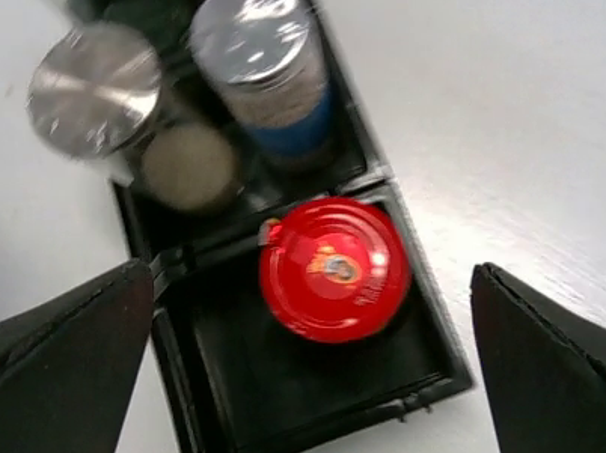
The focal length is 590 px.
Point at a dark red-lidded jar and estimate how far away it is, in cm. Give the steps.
Location: (333, 265)
Edge pixels: (265, 294), (403, 247)
Size in the image = √((403 - 265)² + (294 - 247)²) = 146 px
Real size ≈ 6.5 cm
Depth = focal length · real size / size in the image = 590 · 6.5 / 146 = 26.3 cm
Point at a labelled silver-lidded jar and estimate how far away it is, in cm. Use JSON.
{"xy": [103, 104], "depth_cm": 28.1}
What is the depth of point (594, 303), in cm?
37.5
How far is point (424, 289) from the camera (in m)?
0.318
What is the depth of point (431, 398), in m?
0.302
